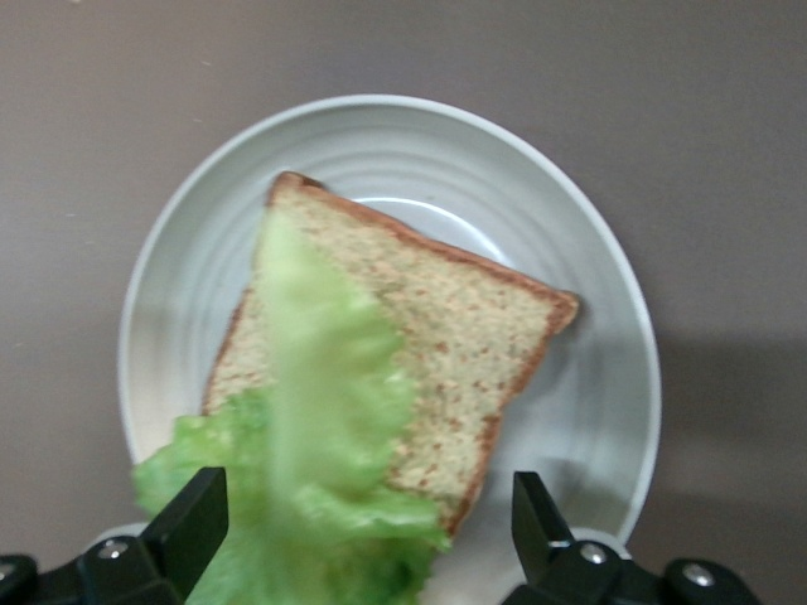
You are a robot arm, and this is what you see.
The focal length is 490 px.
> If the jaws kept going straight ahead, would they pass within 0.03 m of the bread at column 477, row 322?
no
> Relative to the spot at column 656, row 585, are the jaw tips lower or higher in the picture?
higher
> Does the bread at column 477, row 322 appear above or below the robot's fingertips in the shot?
above
